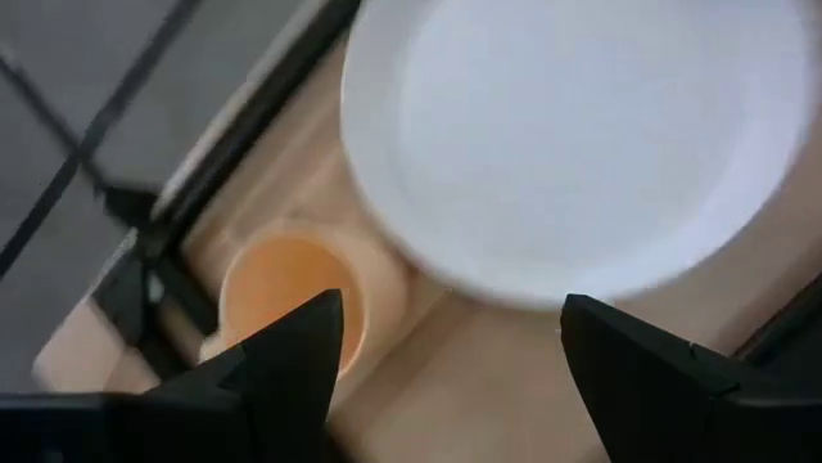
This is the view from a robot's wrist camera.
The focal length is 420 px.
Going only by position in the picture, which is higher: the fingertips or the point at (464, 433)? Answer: In the picture, the fingertips appear higher than the point at (464, 433).
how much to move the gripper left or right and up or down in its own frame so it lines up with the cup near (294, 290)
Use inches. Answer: The alignment correction needed for the cup near (294, 290) in gripper coordinates is 3.6 in left and 2.9 in down.
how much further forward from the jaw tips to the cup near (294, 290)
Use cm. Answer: Something like 15.3 cm.
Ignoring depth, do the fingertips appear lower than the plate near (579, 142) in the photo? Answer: Yes.
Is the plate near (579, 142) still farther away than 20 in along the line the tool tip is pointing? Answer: no
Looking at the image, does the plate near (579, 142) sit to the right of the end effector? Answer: yes
